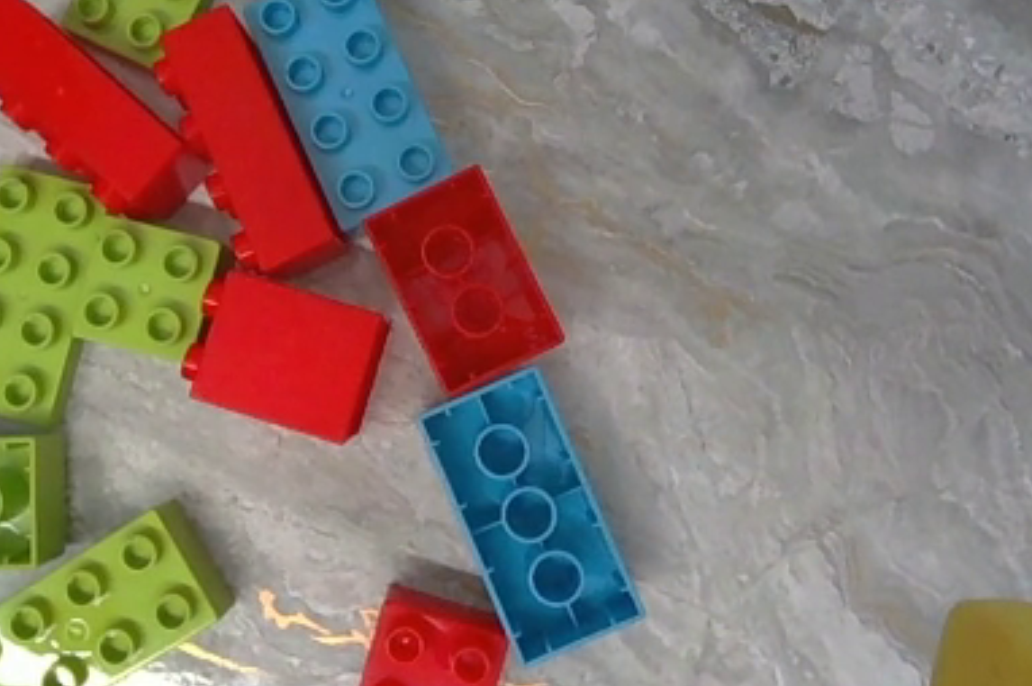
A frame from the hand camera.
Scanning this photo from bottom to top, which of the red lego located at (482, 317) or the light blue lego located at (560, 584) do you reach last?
the red lego
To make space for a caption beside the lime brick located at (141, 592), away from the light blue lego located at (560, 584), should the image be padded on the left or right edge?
left
